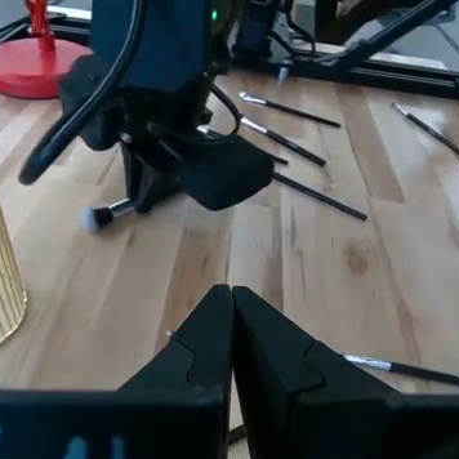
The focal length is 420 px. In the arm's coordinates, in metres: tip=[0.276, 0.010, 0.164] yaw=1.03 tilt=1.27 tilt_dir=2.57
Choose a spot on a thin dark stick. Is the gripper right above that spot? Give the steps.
Thin dark stick: pixel (315, 194)
Spot straight below the gripper: below the picture
Offset right in the picture: about 0.119 m
Offset up in the picture: about 0.288 m
Picture right, in the arm's axes = (cos(yaw), sin(yaw)) = (cos(1.03), sin(1.03)) = (0.515, 0.857)
Picture up, in the arm's axes = (-sin(yaw), cos(yaw)) = (-0.857, 0.515)
Move = offset right * picture right + offset up * picture up = 0.119 * (0.515, 0.857) + 0.288 * (-0.857, 0.515) = (-0.186, 0.250) m
New position = tip + move = (0.276, 0.010) + (-0.186, 0.250) = (0.090, 0.260) m
Distance to move = sqrt((-0.186)^2 + 0.250^2) = 0.312 m
Lined up (within 0.02 m)? 0.312 >= 0.02, so no
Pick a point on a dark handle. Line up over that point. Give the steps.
Dark handle: pixel (271, 134)
Spot straight below the gripper: below the picture
Offset right in the picture: about 0.086 m
Offset up in the picture: about 0.400 m
Picture right, in the arm's axes = (cos(yaw), sin(yaw)) = (cos(1.03), sin(1.03)) = (0.515, 0.857)
Picture up, in the arm's axes = (-sin(yaw), cos(yaw)) = (-0.857, 0.515)
Move = offset right * picture right + offset up * picture up = 0.086 * (0.515, 0.857) + 0.400 * (-0.857, 0.515) = (-0.299, 0.280) m
New position = tip + move = (0.276, 0.010) + (-0.299, 0.280) = (-0.023, 0.290) m
Distance to move = sqrt((-0.299)^2 + 0.280^2) = 0.410 m
Lined up to begin with (within 0.02 m)? 0.410 >= 0.02, so no
